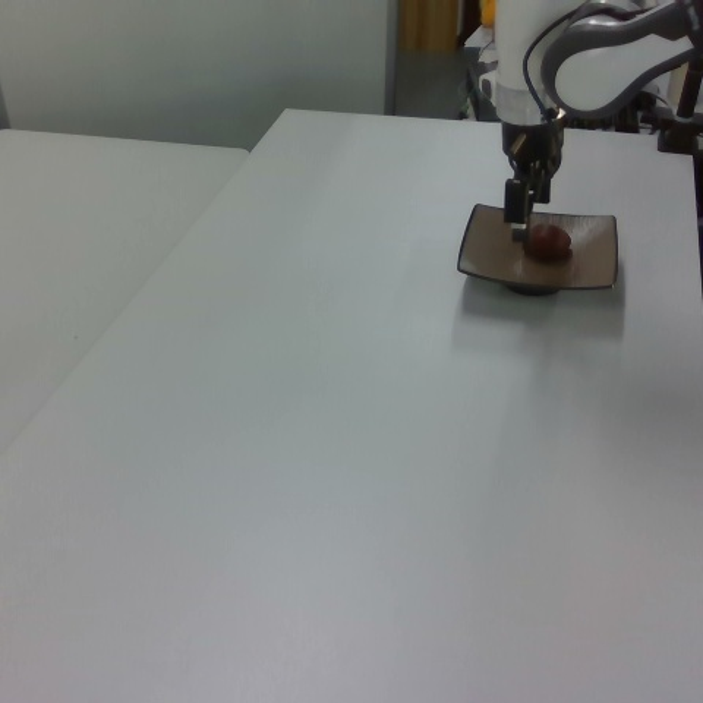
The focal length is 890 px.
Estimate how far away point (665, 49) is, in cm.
89.3
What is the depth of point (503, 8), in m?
1.022
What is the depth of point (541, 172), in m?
1.157
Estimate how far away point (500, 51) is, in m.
1.059
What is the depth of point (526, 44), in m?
1.027
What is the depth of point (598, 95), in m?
0.939
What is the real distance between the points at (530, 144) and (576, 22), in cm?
17.8
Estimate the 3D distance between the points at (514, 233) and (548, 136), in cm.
13.8
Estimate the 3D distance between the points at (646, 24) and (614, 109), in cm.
9.4
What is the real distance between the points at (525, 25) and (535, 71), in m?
0.058
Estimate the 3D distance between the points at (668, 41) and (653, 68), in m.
0.029
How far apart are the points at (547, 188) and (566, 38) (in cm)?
31.9
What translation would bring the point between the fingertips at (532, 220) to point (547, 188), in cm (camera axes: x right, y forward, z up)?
2.2, 0.5, 4.5
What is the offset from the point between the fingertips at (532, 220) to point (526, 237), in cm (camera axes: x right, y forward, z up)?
-2.0, -3.7, -2.9
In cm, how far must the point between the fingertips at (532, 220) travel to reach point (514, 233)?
6.0
